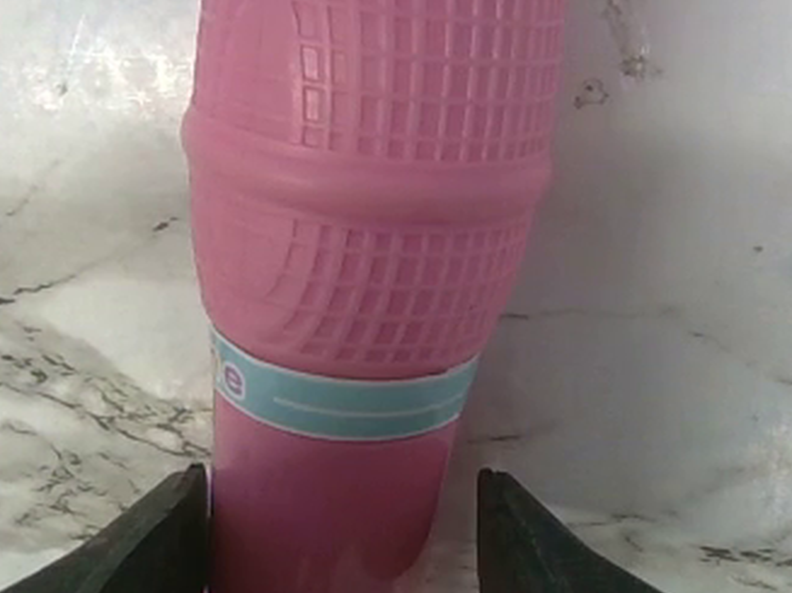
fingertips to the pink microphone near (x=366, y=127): 7 cm
